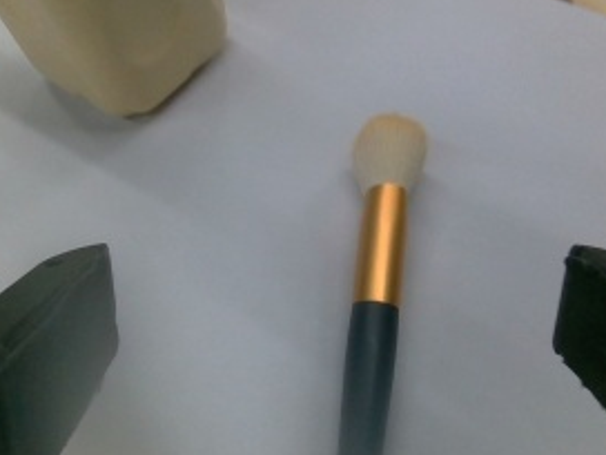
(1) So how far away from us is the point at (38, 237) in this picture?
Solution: Close to 202mm.
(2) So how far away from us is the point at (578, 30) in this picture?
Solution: Close to 251mm.
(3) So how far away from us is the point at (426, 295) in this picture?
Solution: Close to 185mm.
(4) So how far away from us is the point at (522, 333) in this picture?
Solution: Close to 177mm.
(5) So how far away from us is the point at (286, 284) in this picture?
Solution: Close to 189mm.
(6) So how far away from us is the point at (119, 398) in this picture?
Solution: Close to 169mm.
